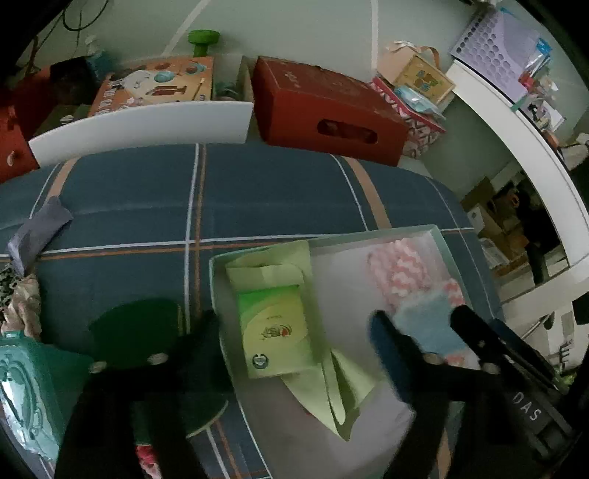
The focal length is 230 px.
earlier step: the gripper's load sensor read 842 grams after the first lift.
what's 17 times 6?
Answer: it's 102
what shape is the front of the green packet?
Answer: it's roughly square.
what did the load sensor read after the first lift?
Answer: it read 842 grams.
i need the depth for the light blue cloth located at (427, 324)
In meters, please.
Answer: Estimated at 0.182 meters.
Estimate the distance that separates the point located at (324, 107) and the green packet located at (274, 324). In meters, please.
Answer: I get 0.375 meters.
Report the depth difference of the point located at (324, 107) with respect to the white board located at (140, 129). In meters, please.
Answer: Depth difference is 0.117 meters.
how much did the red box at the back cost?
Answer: can't tell from the photo
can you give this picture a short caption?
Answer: a robot gripper hovers over a bin of cloths and a small packet on a plaid-covered bed.
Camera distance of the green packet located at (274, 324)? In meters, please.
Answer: The camera is 0.150 meters from the green packet located at (274, 324).
